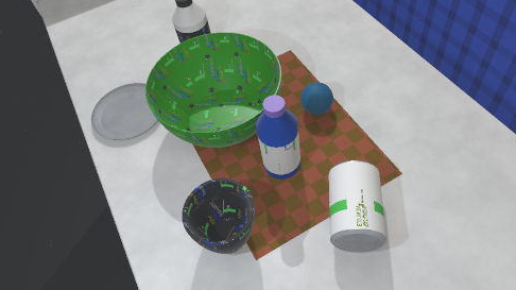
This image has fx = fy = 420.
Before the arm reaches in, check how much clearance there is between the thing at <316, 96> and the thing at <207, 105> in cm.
4.5
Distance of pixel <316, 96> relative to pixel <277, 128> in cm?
14.9
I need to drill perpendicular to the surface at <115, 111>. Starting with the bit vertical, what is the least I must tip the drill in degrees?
0
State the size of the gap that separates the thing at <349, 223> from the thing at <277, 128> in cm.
5.5
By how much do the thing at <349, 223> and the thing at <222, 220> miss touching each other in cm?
10.4
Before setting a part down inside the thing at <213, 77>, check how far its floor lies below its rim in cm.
10.1
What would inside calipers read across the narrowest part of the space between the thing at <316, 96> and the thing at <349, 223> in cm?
12.6
